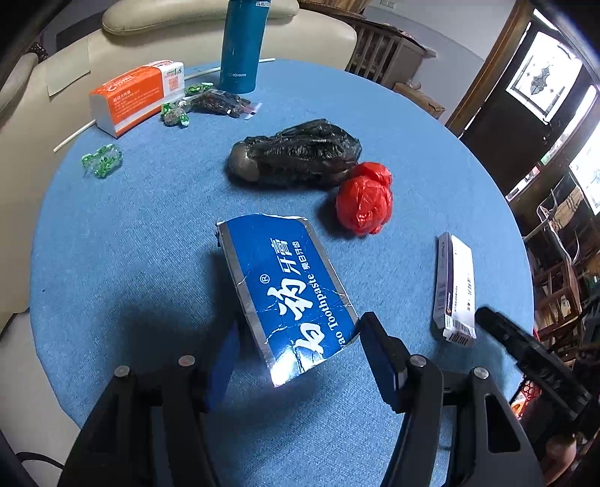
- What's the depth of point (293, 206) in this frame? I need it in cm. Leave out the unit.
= 20.4
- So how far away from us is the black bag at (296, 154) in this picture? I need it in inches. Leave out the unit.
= 6.6
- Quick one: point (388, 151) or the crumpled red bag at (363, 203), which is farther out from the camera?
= point (388, 151)
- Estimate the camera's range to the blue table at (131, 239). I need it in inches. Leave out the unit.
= 6.1
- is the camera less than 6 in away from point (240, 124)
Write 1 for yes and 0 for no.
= 0
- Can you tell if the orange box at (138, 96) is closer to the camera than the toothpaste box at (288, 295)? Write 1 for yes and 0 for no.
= 0
